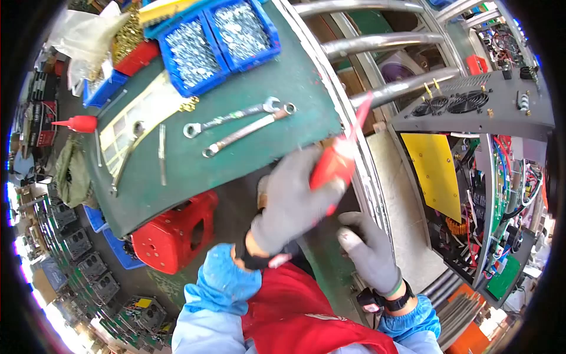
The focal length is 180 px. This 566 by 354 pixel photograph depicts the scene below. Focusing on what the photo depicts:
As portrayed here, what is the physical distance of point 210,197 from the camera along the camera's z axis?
3.477 ft

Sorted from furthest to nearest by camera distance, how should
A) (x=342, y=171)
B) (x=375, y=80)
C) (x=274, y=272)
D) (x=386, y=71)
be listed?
(x=386, y=71) > (x=375, y=80) > (x=274, y=272) > (x=342, y=171)

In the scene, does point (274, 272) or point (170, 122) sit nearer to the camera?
point (170, 122)

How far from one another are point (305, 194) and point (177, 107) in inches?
12.28

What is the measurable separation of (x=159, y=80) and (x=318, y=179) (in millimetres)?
404

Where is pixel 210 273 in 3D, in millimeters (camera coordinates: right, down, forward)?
(-110, 148, 220)

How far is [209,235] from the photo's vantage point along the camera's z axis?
3.156 ft

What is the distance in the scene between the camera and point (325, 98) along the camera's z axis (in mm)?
319

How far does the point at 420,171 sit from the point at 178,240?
901 mm

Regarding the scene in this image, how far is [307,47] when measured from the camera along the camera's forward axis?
0.328m

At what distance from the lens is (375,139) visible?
364 millimetres

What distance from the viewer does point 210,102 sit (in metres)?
0.315

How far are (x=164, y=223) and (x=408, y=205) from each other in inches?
35.73

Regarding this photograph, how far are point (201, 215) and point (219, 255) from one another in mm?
765

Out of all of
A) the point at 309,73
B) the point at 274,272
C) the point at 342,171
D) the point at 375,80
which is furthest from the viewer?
the point at 375,80

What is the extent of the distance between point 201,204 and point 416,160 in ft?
3.322

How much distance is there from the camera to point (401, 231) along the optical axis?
1.353ft

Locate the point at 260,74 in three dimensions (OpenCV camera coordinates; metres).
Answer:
(-0.048, -0.194, 0.315)

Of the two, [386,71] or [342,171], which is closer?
[342,171]

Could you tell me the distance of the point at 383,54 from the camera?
29.35 inches

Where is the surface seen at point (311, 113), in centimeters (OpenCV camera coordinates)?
(5.0, -11.1, 32.3)

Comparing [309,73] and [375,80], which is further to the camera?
[375,80]

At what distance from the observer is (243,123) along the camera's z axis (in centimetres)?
32.2
